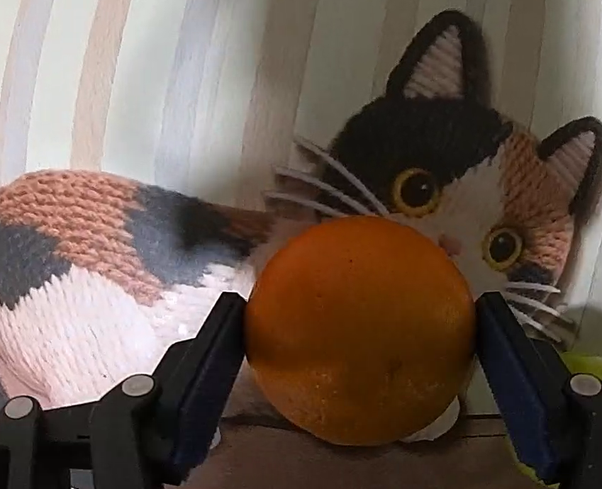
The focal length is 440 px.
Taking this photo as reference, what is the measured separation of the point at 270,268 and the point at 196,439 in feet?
0.148

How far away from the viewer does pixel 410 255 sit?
0.098m

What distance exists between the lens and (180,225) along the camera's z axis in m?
0.143

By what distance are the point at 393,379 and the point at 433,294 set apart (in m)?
0.022

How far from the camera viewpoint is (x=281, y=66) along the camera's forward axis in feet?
0.427

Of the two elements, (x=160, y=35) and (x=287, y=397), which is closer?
(x=287, y=397)

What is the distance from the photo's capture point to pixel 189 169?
0.139m

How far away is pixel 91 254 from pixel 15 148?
0.168ft

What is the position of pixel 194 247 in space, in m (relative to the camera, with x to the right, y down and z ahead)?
(-0.036, 0.002, 0.145)

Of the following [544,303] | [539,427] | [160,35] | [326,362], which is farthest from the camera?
[544,303]

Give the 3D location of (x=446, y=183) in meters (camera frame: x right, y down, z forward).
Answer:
(0.048, -0.020, 0.138)

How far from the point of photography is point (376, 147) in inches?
5.34

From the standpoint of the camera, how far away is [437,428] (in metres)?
0.161

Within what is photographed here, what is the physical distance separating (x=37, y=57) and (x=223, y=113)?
0.260ft

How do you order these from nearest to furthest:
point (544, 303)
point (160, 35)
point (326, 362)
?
point (326, 362) → point (160, 35) → point (544, 303)

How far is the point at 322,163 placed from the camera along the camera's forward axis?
0.451 feet

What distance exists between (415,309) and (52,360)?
0.150 metres

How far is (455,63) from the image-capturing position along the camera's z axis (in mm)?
128

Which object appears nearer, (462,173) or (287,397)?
(287,397)

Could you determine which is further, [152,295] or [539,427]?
[152,295]

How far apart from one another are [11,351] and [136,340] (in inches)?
2.69

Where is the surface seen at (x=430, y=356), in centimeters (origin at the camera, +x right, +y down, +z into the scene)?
(2.9, 2.6, 9.4)

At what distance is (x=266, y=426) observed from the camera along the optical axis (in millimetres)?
162
